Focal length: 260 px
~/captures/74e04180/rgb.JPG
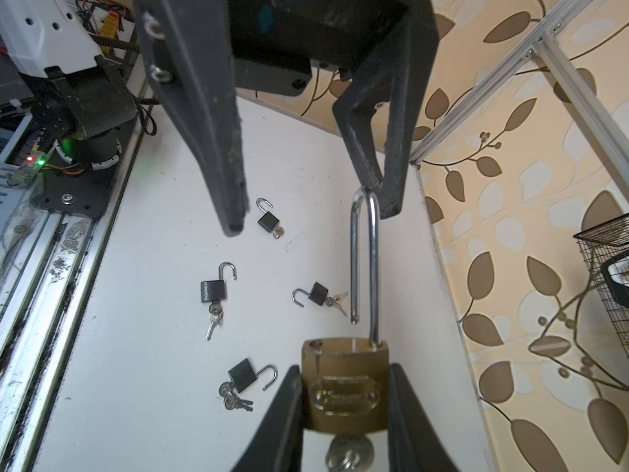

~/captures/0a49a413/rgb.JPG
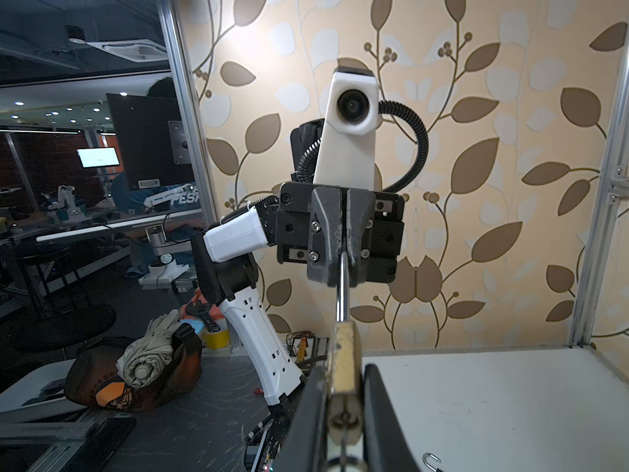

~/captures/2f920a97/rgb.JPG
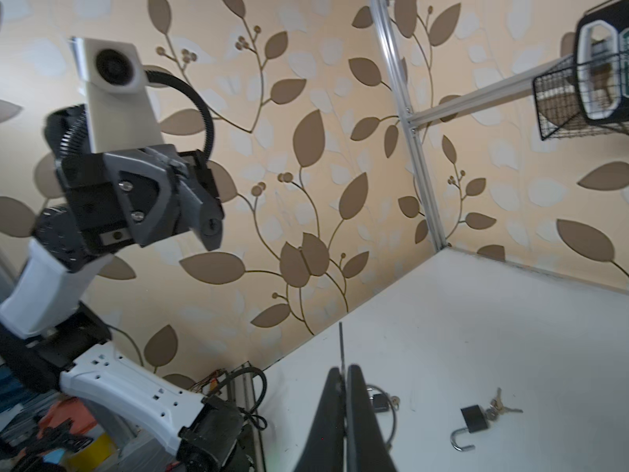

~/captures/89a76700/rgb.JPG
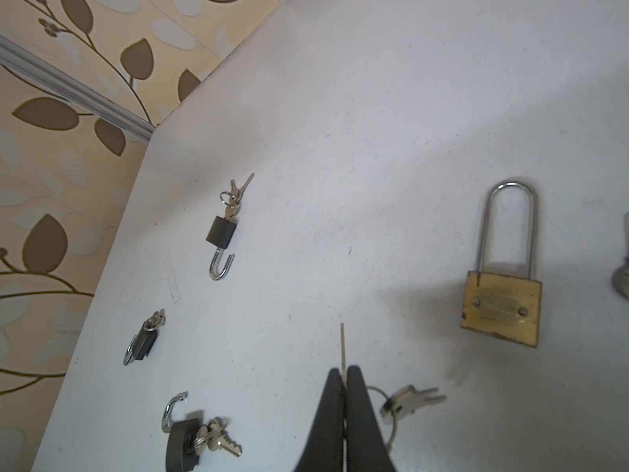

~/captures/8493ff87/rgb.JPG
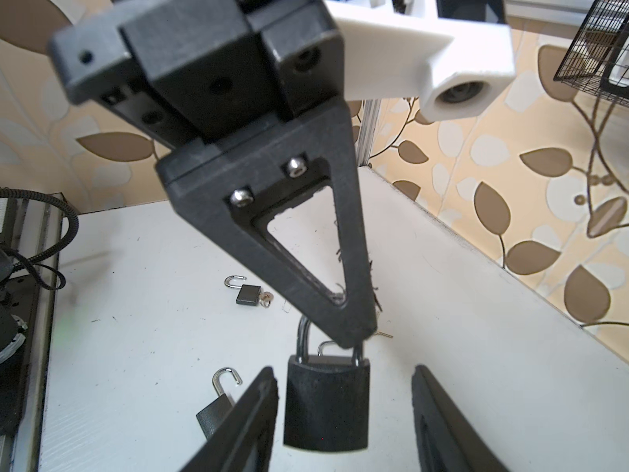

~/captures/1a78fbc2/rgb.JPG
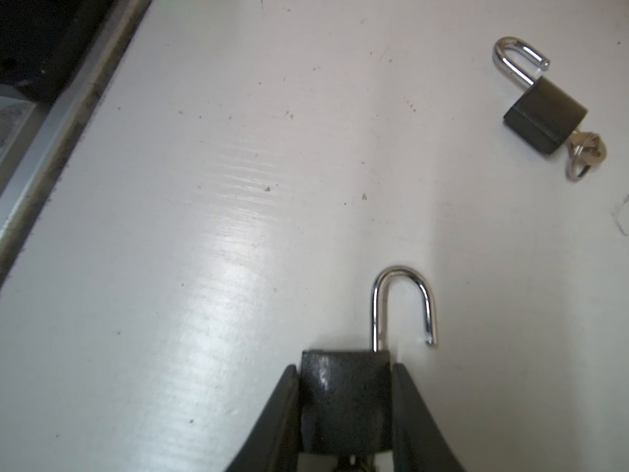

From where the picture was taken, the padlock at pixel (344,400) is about 85mm away.
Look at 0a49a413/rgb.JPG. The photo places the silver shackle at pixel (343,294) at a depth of 122mm.
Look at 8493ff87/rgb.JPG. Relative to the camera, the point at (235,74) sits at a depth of 71mm.
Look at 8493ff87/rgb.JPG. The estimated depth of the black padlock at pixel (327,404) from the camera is 96mm.
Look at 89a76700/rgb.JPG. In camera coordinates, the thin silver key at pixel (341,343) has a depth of 154mm.
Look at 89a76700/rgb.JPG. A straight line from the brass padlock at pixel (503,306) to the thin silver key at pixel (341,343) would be 86mm long.
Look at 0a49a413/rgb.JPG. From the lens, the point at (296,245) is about 222mm away.
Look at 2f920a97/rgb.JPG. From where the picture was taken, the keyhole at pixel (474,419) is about 379mm away.
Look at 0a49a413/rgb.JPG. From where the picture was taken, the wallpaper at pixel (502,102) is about 575mm away.
